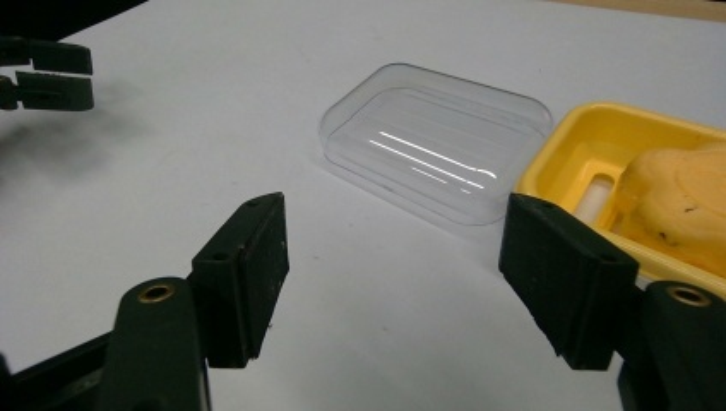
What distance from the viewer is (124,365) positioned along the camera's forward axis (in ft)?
0.169

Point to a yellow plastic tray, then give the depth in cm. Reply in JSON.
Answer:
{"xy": [591, 142], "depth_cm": 20.3}

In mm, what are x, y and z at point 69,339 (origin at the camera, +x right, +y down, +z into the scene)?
(-149, 69, 188)

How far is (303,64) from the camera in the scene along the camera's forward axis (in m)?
0.337

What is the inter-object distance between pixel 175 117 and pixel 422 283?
0.821ft

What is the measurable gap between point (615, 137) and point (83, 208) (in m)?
0.331

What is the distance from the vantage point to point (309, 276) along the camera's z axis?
0.634 feet

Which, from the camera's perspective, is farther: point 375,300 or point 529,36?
point 529,36

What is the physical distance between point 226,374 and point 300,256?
0.217 feet

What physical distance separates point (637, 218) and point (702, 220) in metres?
0.019

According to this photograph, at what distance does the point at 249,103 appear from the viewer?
0.308 metres

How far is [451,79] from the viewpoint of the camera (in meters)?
0.289

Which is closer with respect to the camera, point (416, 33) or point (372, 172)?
point (372, 172)

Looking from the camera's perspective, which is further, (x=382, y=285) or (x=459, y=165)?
(x=459, y=165)

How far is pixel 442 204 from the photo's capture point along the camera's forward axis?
0.212 metres

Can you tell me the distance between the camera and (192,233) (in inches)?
8.78

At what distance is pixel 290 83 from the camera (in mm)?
319

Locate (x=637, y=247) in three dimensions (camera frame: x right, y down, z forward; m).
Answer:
(0.103, 0.016, 0.138)
